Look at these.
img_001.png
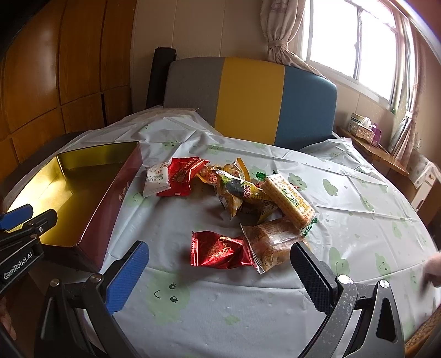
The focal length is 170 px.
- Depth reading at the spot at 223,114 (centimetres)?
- 94.5 cm from the camera.
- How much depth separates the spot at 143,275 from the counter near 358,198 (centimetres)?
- The counter near 358,198 is 17.1 cm farther back.
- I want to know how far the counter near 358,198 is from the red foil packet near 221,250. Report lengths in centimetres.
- I'd say 39.5 cm.
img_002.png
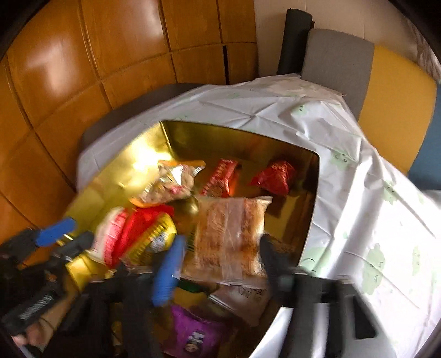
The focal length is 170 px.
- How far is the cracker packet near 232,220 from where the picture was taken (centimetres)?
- 11.5 cm from the camera.
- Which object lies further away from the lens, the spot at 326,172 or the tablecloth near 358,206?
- The farther one is the spot at 326,172.
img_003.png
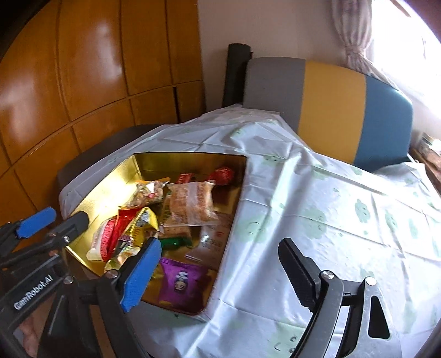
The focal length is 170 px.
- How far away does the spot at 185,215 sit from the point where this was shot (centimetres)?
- It's roughly 21.8 cm from the lens.
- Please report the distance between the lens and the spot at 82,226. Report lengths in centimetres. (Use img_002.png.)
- Its depth is about 20.2 cm.
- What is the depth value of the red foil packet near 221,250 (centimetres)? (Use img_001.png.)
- 17.8 cm from the camera.
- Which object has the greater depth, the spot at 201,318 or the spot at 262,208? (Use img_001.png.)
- The spot at 262,208 is deeper.
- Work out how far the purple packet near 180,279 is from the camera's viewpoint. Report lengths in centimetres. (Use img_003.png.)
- Roughly 15.4 cm.
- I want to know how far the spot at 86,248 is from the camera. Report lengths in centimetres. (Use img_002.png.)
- Around 11.7 cm.
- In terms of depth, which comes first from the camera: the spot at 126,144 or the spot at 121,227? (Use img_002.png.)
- Should be the spot at 121,227.
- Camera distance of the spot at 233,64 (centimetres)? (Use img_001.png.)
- Roughly 81.4 cm from the viewpoint.
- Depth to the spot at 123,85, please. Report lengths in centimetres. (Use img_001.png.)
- Depth: 107.0 cm.
